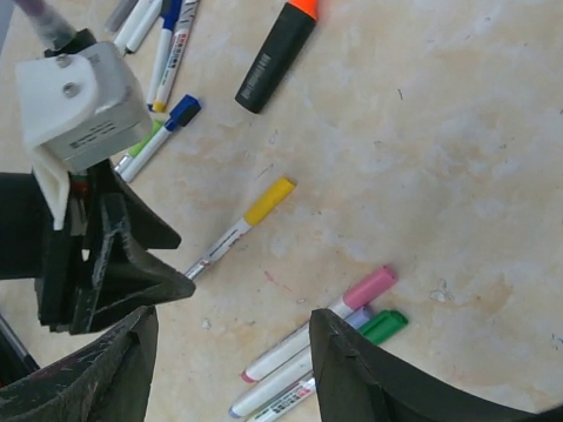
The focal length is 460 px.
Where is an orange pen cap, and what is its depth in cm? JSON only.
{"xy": [306, 1], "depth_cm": 30.2}
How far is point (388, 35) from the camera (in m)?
0.278
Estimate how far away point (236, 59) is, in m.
0.354
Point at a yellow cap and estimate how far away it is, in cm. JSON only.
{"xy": [282, 187], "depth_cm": 30.6}
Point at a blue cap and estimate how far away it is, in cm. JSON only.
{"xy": [185, 111], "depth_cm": 36.7}
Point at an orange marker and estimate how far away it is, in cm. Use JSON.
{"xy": [292, 28], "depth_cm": 30.4}
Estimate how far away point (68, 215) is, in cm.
21.4
